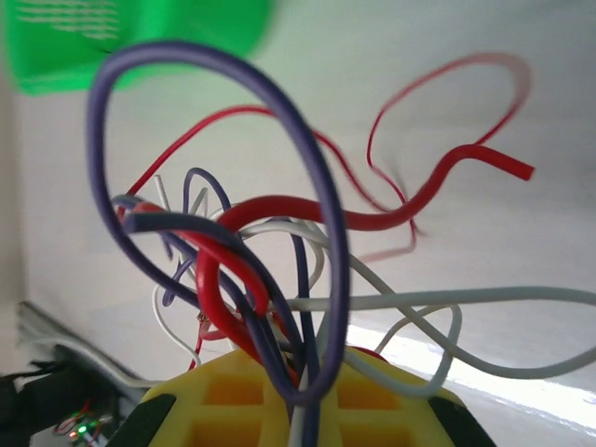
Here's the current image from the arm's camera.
> I'd like the distance from the camera to the spot at pixel (539, 231).
15.8cm.
> Report the depth value at the spot at pixel (593, 220).
14.6cm.
> Taking 10cm as the threshold, is the spot at pixel (575, 316) beyond it from the camera?
Yes.
> Compared with the spot at pixel (497, 90), is the spot at pixel (306, 108) closer to the camera?
No.
> What distance is the spot at pixel (91, 372) from the camera at?
47.6cm.
> is the spot at pixel (360, 430) further away than 4.2cm from cam
Yes.
